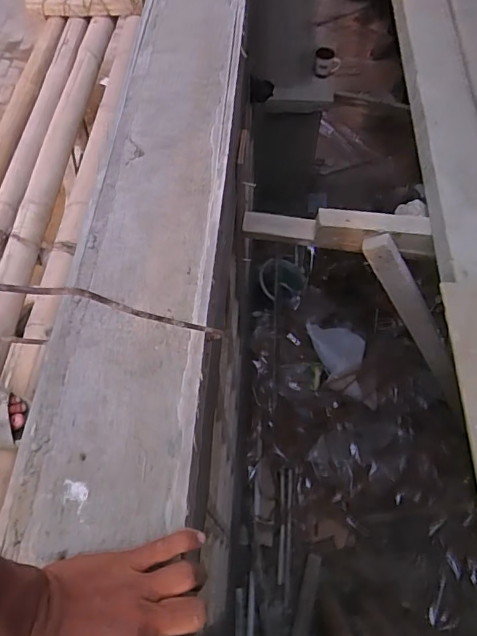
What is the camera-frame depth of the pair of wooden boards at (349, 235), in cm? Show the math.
Edge pixels: (243, 222), (432, 237)
Actual span parallel to the image plane ≈ 40.1 cm
Span in the image = √((432 - 243)² + (237 - 222)²) = 190 px
Focal length ≈ 480 px
Depth = focal length × actual span / span in the image = 480 × 40.1 / 190 = 101.3 cm
